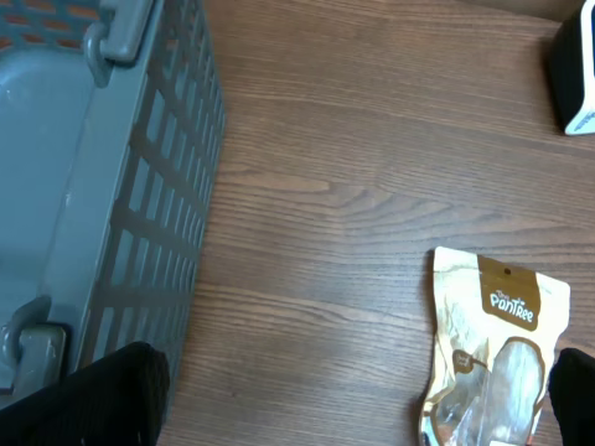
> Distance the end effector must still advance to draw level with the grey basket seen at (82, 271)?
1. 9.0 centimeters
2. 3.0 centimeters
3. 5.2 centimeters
3
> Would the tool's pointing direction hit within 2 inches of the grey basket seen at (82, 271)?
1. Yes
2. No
2
